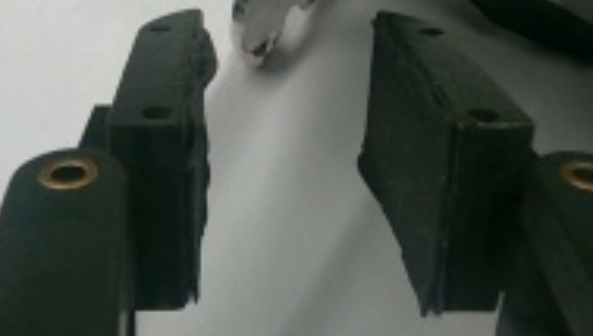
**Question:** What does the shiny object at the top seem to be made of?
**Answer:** Shiny, silvery material, perhaps metal

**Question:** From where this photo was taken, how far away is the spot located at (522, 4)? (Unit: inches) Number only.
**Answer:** 6.6

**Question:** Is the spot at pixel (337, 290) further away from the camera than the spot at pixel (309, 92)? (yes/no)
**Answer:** No

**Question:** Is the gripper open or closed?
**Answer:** The gripper is open, with a gap between its two jaws.

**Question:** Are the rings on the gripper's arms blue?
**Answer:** No, the rings on the gripper's arms are a brassy gold colour.

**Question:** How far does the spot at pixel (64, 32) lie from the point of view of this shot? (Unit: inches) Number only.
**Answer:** 7.0

